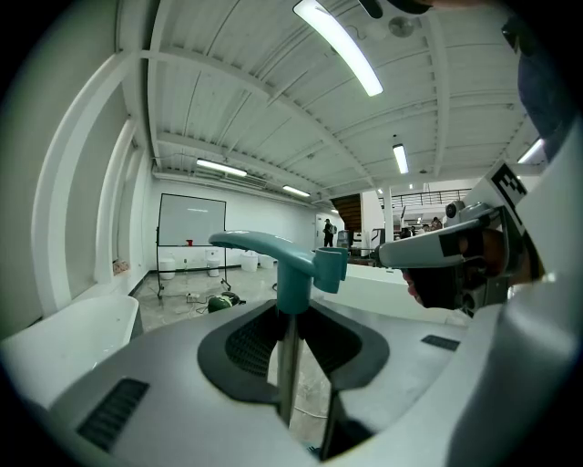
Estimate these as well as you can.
* **extra depth of pixel (351, 233) over pixel (256, 207) (metres):** 0.9
* **pixel (237, 285) depth (from camera) (metres):** 2.7
* **range to pixel (389, 193) (metres):** 3.8
* **farther from camera (pixel (368, 247) vs pixel (321, 202)):** pixel (321, 202)
* **sensor-to-pixel (249, 199) distance (metres):** 4.7
* **straight-line distance pixel (256, 207) to pixel (368, 247) (metres):** 4.4
